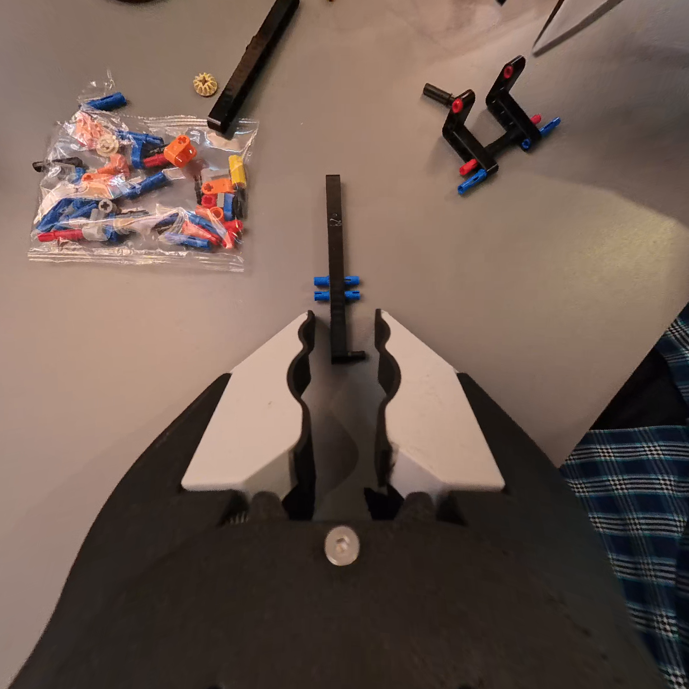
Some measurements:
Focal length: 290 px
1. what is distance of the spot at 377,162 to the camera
166 millimeters
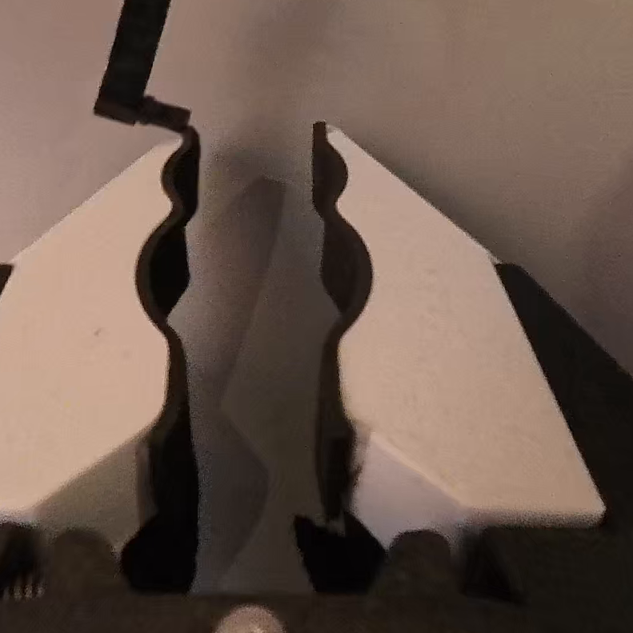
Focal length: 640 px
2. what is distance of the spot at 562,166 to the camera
165 millimeters
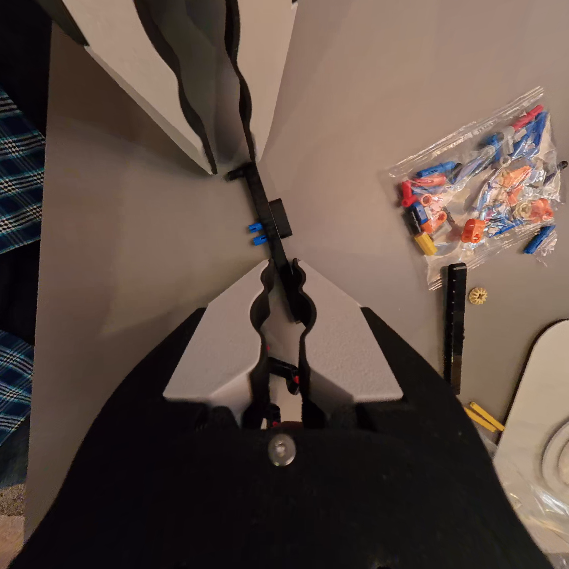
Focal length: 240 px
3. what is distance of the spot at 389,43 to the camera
139 millimeters
